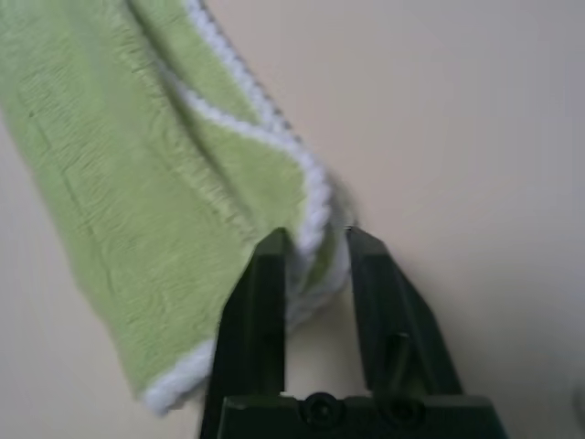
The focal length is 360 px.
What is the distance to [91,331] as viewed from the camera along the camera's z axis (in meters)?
0.197

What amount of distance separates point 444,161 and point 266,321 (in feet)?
0.436

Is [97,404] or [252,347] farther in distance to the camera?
[97,404]

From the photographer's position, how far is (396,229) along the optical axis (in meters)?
0.177

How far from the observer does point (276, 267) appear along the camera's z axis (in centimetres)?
10.6

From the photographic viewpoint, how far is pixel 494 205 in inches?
6.73

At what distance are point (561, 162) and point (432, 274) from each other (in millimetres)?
80

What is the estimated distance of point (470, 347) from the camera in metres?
0.164

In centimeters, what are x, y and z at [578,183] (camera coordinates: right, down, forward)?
(13.6, -1.7, 16.6)

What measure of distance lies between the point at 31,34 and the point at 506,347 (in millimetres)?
287

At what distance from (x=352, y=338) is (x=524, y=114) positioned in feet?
0.451

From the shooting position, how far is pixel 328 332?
7.03 inches

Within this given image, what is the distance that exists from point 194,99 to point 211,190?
48 millimetres

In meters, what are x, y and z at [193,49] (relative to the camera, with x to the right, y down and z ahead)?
(-0.046, -0.084, 0.177)

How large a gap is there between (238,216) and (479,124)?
4.95 inches

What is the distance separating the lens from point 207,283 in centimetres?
15.7

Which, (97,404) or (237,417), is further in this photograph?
(97,404)

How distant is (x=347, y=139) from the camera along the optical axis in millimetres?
186

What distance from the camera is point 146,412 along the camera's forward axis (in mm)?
187

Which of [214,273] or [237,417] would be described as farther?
[214,273]

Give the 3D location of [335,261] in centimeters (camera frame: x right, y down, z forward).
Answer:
(2.1, 1.7, 15.2)
